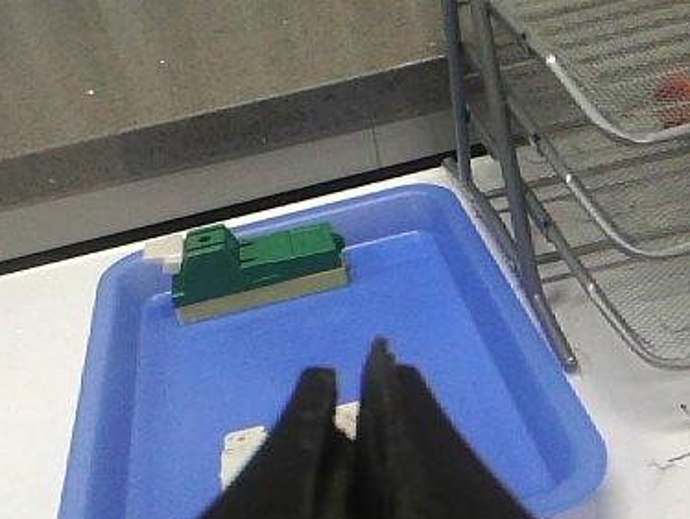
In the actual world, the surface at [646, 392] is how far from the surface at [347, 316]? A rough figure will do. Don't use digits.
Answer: One hundred ninety-one millimetres
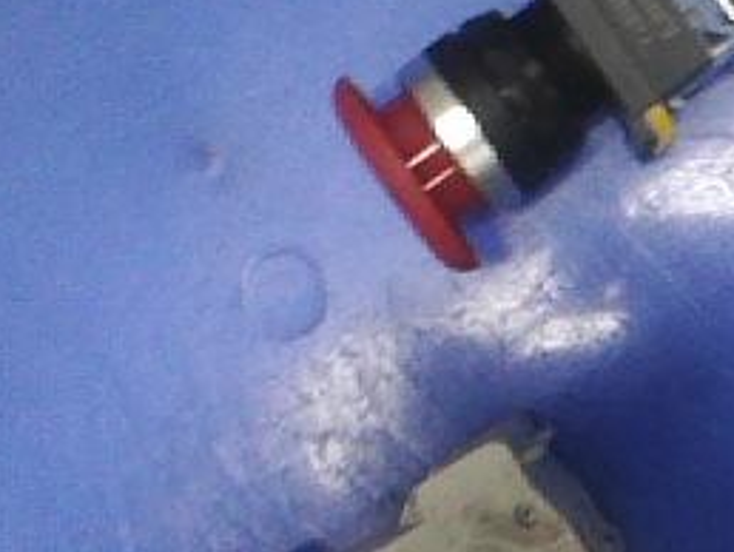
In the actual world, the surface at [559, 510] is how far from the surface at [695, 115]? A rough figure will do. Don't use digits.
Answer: Seventy-four millimetres
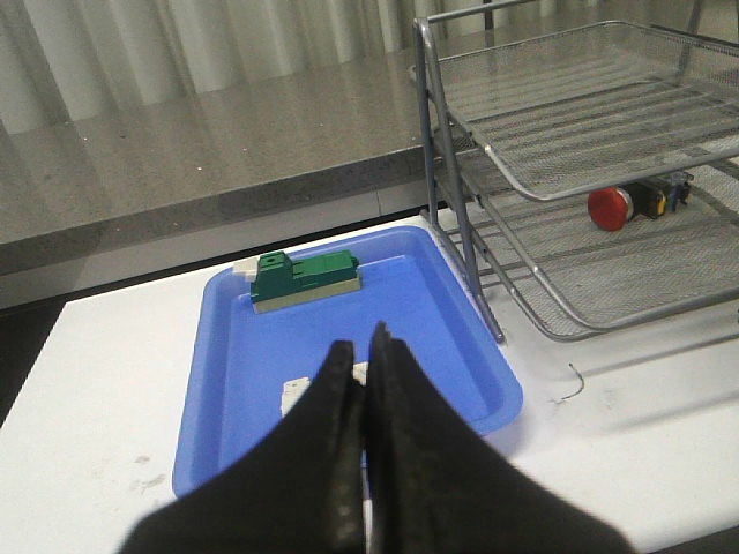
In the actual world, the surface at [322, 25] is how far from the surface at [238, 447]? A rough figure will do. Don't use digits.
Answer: Nine hundred sixty-one millimetres
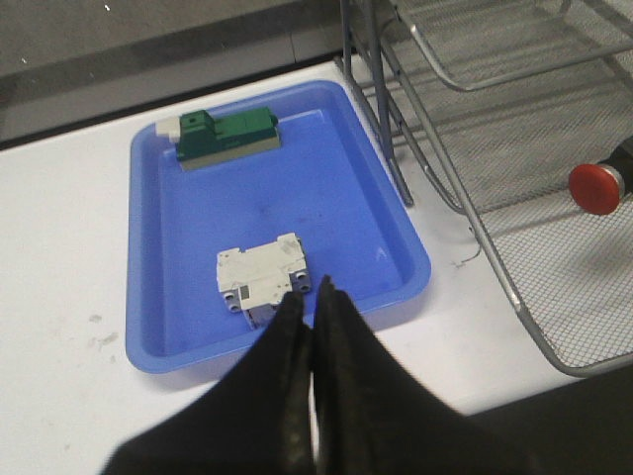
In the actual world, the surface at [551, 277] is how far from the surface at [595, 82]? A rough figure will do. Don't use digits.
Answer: Two hundred sixty millimetres
